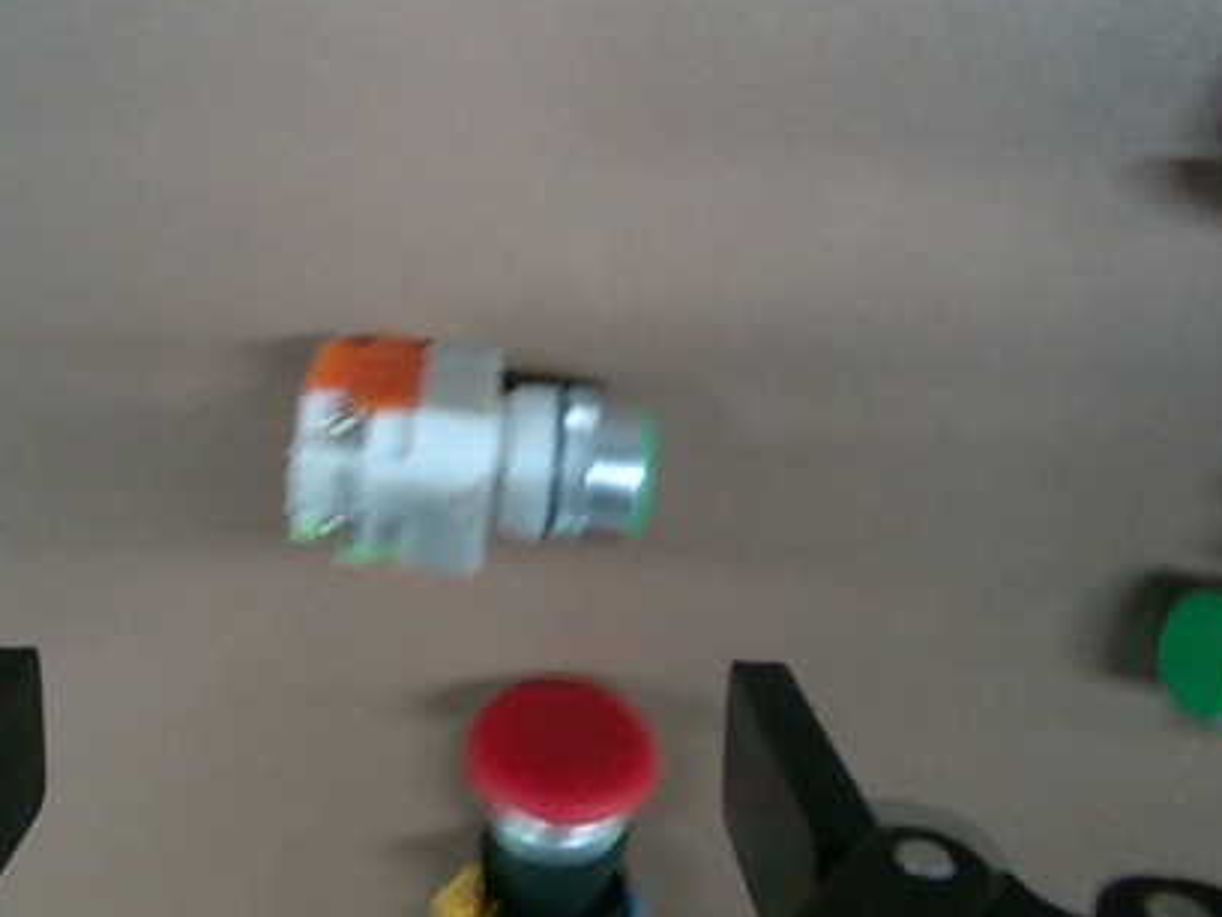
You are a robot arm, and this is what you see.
1. Tell me which is smaller in real life, the green button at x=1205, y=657 or the red cap at x=558, y=753.
A) the green button
B) the red cap
A
2. Seen from the wrist camera, is moving the green button toward the red cap at x=558, y=753 a move to the right or to the left?
A) right
B) left
B
